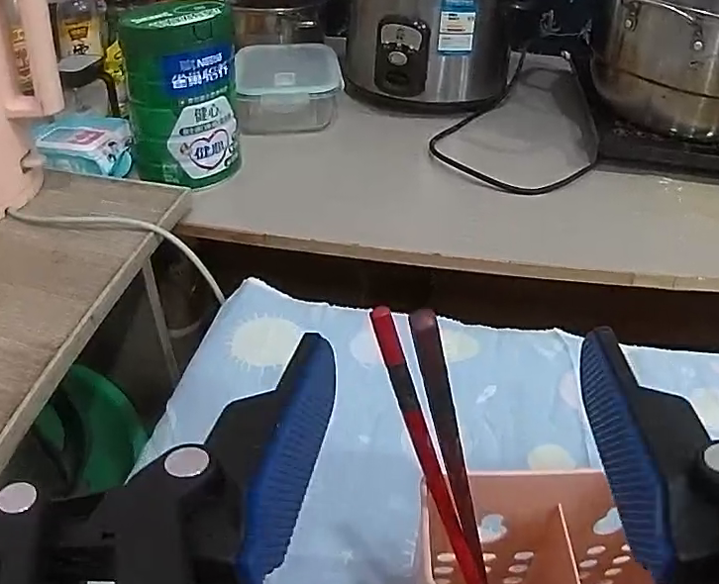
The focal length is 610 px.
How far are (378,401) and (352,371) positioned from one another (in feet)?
0.12

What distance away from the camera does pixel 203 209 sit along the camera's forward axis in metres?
0.62

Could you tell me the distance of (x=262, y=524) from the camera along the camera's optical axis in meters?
0.08

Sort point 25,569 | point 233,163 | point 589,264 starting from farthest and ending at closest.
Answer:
point 233,163
point 589,264
point 25,569

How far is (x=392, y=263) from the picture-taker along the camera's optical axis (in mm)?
599

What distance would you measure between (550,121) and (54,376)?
70.7cm

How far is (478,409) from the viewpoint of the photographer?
1.435ft

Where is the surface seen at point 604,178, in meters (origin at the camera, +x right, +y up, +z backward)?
(0.292, 0.131, -0.677)

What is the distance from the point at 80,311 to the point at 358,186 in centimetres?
33.0

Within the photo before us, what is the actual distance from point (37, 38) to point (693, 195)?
735 mm

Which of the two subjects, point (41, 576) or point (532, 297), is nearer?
point (41, 576)

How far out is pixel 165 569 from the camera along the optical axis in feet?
0.22

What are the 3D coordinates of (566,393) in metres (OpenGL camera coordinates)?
(0.156, -0.082, -0.446)

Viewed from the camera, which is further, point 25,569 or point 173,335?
point 173,335

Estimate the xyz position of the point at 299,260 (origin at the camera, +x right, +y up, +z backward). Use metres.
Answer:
(-0.061, 0.031, -0.617)

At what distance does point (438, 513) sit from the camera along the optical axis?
230 millimetres

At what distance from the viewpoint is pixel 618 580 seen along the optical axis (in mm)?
289

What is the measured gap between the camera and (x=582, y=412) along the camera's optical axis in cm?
43.1

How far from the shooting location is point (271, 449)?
9.0 cm

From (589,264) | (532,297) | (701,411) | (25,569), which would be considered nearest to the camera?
(25,569)

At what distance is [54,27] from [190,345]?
0.50 meters

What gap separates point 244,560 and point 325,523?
0.31 metres

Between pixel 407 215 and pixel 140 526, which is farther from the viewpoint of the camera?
pixel 407 215
